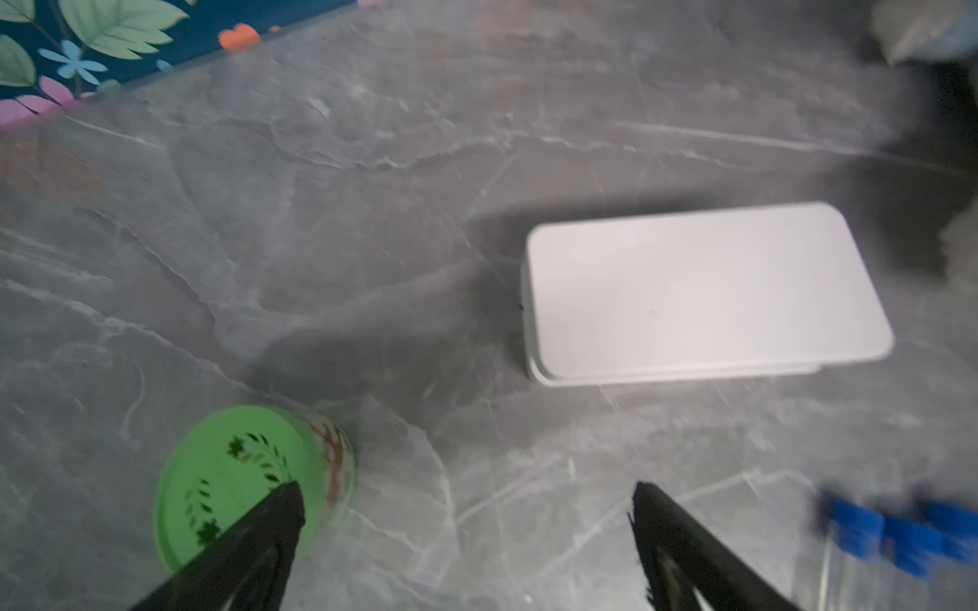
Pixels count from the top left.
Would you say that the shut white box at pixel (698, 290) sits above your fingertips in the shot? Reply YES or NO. YES.
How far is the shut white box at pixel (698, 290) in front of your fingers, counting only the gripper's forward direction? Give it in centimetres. ~7.0cm.
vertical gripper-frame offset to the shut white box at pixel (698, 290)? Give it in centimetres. 2.8cm up.
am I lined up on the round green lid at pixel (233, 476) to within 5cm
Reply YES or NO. NO.
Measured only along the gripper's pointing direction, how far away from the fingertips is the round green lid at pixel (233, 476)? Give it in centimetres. ~3.5cm.
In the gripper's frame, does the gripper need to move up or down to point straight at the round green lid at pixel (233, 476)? Down.
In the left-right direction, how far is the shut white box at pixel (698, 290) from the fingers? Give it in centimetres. 9.5cm to the right.
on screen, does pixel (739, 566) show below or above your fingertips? Below.
